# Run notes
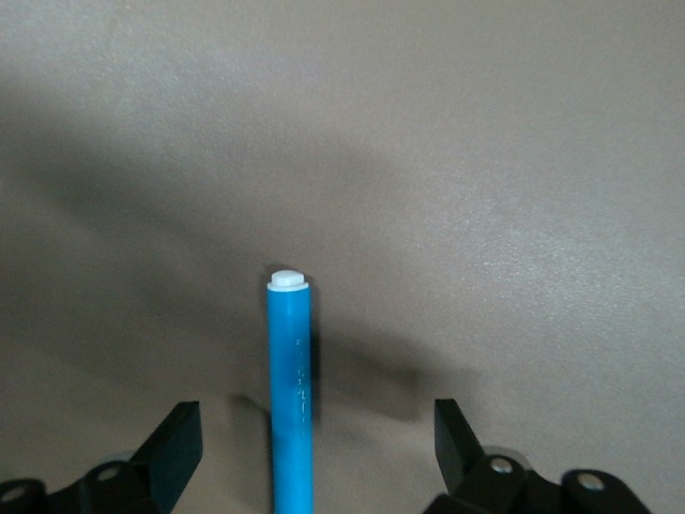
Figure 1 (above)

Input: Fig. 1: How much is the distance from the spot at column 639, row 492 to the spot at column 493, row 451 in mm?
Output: 56
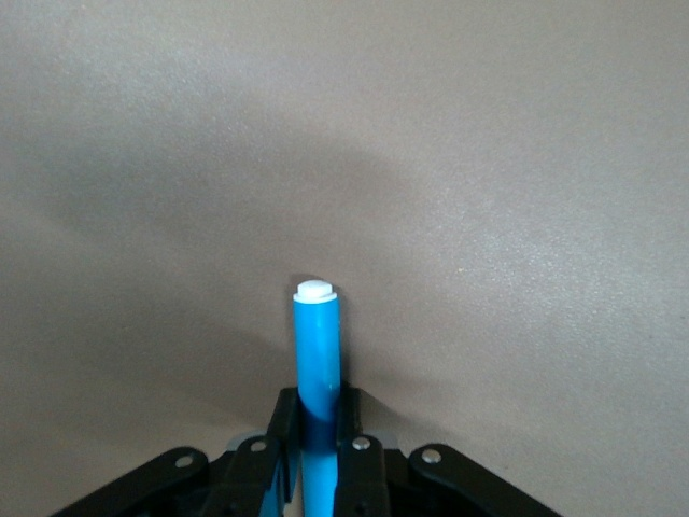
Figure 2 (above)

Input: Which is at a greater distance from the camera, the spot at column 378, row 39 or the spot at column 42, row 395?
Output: spot at column 42, row 395
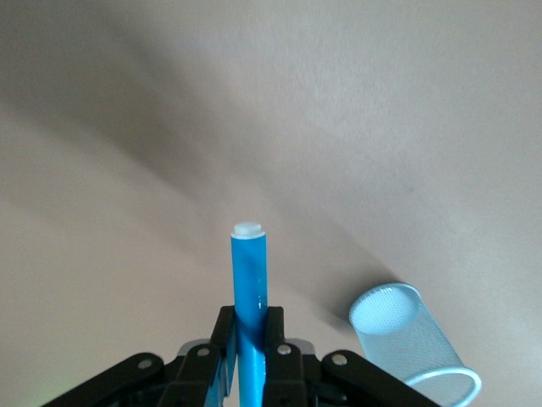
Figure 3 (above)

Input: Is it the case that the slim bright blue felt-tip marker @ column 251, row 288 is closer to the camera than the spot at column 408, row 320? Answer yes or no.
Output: yes
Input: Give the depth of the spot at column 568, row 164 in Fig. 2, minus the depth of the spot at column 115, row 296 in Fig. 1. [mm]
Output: -21
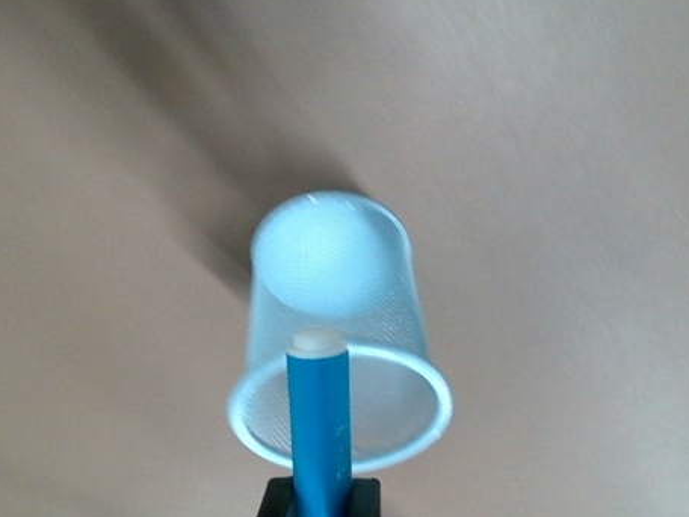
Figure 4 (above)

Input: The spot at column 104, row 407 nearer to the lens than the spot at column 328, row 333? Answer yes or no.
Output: no
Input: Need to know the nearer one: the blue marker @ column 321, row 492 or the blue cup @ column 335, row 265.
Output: blue marker
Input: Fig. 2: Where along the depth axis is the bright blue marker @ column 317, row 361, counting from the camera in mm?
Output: 140
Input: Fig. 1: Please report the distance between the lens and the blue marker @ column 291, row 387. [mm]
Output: 141
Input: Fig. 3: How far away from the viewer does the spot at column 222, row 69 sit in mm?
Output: 207
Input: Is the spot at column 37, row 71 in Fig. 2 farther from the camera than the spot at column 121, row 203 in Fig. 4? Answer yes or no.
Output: no
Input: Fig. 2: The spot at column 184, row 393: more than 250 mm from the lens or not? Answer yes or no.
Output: no
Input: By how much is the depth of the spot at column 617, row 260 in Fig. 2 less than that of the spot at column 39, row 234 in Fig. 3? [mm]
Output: 117
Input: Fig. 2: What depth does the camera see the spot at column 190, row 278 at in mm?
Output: 148
